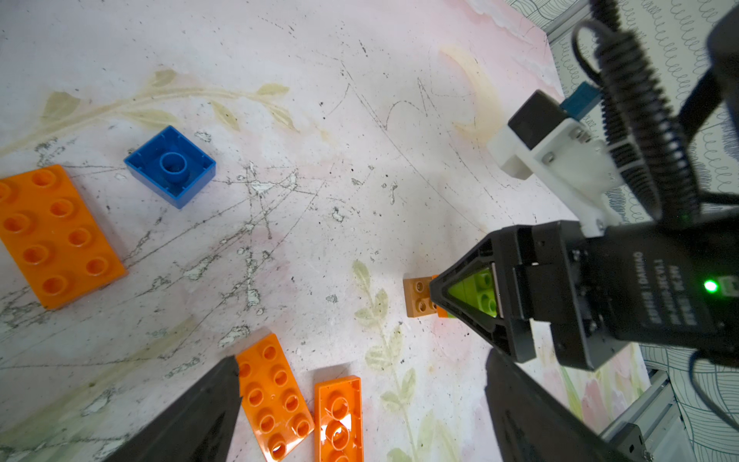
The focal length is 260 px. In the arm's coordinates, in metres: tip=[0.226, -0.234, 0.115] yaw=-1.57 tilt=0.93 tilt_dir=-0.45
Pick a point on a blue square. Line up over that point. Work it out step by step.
Blue square: at (171, 164)
Spot straight below the gripper: (290, 348)
Error right in the image: about -0.085 m
Error up in the image: about 0.100 m
Image right, in the arm's axes = (cos(yaw), sin(yaw)) = (cos(-1.57), sin(-1.57)) = (0.001, -1.000)
Image up, in the arm's axes = (-sin(yaw), cos(yaw)) = (1.000, 0.001)
Move = error right * image right + error up * image up = -0.085 * (0.001, -1.000) + 0.100 * (1.000, 0.001) = (0.100, 0.085) m
Target = tip + move = (0.226, -0.234) + (0.100, 0.085) = (0.326, -0.149) m
Distance to move = sqrt(0.100^2 + 0.085^2) = 0.131 m
Lined up before the move (within 0.02 m)? 0.131 >= 0.02, so no
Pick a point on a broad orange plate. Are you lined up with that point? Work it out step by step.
Broad orange plate: at (56, 236)
Spot straight below the gripper: (290, 348)
Error right in the image: about -0.124 m
Error up in the image: about 0.054 m
Image right, in the arm's axes = (cos(yaw), sin(yaw)) = (cos(-1.57), sin(-1.57)) = (0.001, -1.000)
Image up, in the arm's axes = (-sin(yaw), cos(yaw)) = (1.000, 0.001)
Move = error right * image right + error up * image up = -0.124 * (0.001, -1.000) + 0.054 * (1.000, 0.001) = (0.054, 0.124) m
Target = tip + move = (0.226, -0.234) + (0.054, 0.124) = (0.280, -0.110) m
Distance to move = sqrt(0.054^2 + 0.124^2) = 0.135 m
Lined up (within 0.02 m)? 0.135 >= 0.02, so no
